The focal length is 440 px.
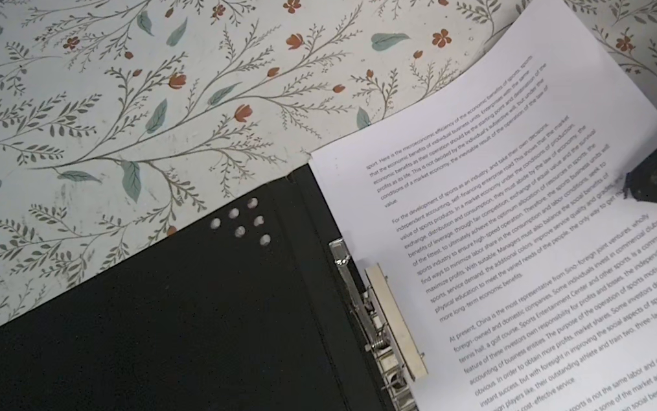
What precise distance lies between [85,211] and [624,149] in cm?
40.7

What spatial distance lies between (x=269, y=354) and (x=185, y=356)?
0.06m

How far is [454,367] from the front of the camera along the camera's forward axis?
0.25 m

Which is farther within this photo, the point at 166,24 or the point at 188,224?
the point at 166,24

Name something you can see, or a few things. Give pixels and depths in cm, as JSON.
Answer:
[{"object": "folder", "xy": [139, 352], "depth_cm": 32.7}]

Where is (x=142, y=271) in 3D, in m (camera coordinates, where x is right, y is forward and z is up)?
(-0.127, 0.351, -0.044)

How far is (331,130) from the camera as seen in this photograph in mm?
347

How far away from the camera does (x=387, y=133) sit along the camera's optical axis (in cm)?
32.6

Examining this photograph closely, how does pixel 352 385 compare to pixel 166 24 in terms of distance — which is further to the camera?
pixel 166 24

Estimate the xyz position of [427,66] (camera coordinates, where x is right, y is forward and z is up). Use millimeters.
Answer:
(81, 341, 104)

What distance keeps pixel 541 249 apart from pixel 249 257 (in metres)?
0.20

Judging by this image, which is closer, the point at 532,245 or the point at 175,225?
the point at 532,245

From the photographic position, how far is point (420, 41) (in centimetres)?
35.2

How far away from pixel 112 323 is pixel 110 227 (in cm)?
7.2

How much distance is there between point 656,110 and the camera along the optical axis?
10.45 inches

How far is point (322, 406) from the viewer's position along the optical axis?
0.27 m

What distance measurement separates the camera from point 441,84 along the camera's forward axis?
33.1cm

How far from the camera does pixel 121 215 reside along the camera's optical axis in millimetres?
379
